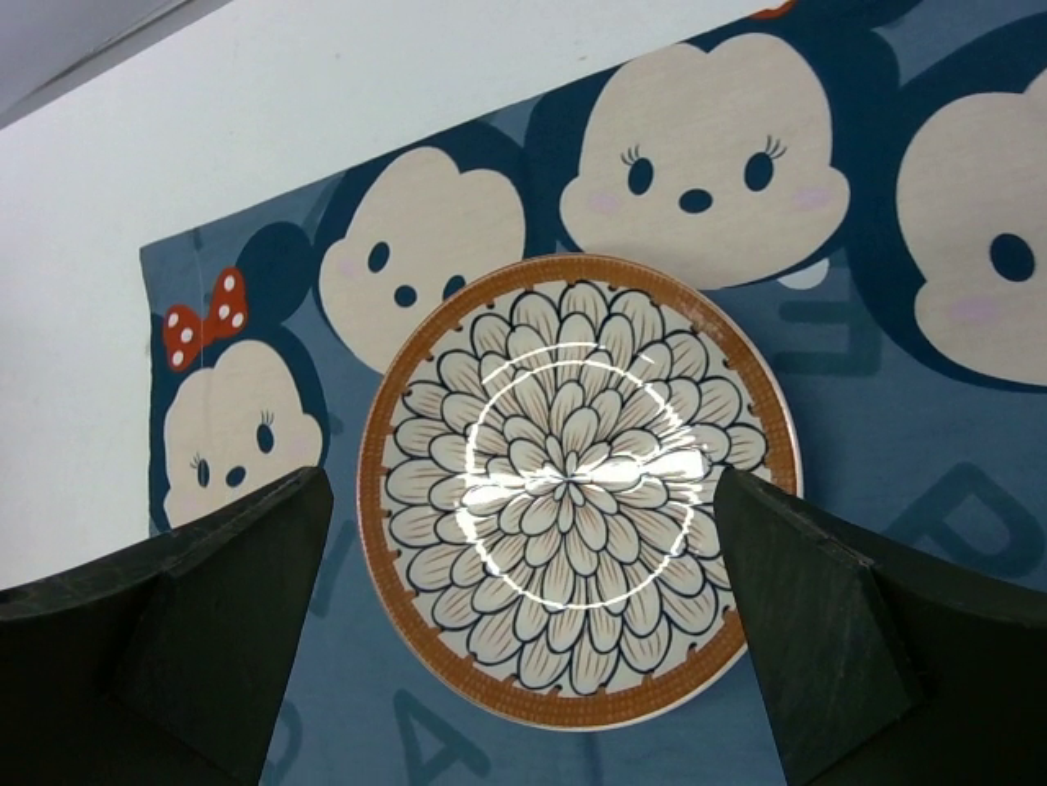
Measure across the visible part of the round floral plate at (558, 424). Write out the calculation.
True size ≈ 20.0 cm
Opposite edges: (494, 711), (649, 269)
Size in the image = sqrt((649 - 494)^2 + (711 - 269)^2) = 468 px
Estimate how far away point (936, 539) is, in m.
0.247
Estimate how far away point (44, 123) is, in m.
0.561
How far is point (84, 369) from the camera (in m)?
0.485
